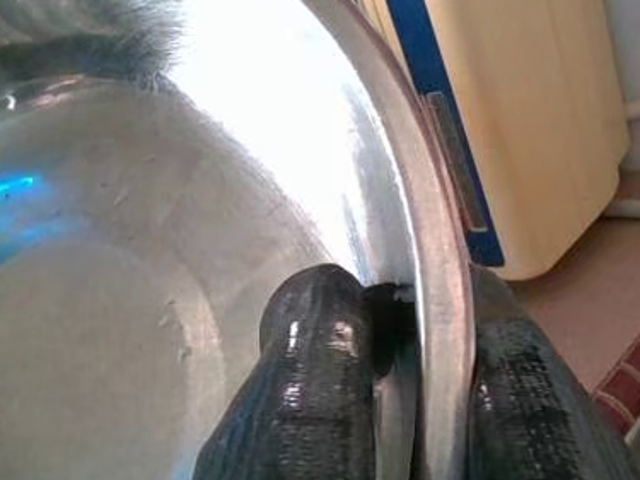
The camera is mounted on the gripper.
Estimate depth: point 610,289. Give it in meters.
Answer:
0.315 metres
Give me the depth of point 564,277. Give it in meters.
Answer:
0.339 metres
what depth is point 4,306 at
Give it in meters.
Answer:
0.153 metres
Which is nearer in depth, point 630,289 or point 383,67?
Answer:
point 383,67
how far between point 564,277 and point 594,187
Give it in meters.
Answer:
0.048 metres
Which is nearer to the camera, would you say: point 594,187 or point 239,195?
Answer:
point 239,195
